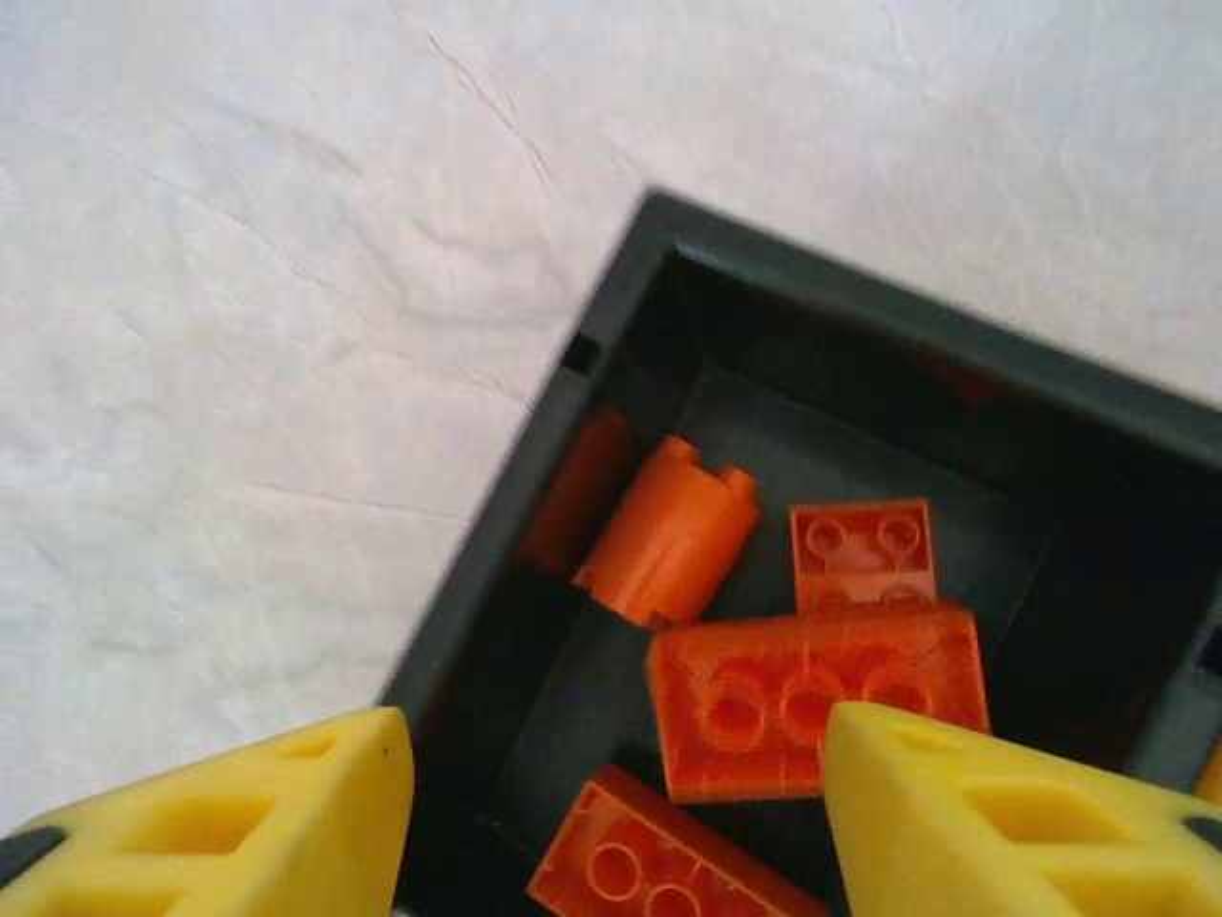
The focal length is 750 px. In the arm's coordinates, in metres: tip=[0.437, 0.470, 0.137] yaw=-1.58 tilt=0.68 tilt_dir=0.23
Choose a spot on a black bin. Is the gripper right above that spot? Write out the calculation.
Black bin: at (917, 321)
Spot straight below the gripper: (675, 690)
Offset right in the image: about 0.047 m
Offset up in the image: about 0.063 m
Image right, in the arm's axes = (cos(yaw), sin(yaw)) = (cos(-1.58), sin(-1.58)) = (-0.009, -1.000)
Image up, in the arm's axes = (-sin(yaw), cos(yaw)) = (1.000, -0.009)
Move = offset right * image right + offset up * image up = 0.047 * (-0.009, -1.000) + 0.063 * (1.000, -0.009) = (0.063, -0.048) m
Target = tip + move = (0.437, 0.470) + (0.063, -0.048) = (0.500, 0.422) m
Length of the move = sqrt(0.063^2 + (-0.048)^2) = 0.079 m
Lined up (within 0.02 m)? 0.079 >= 0.02, so no
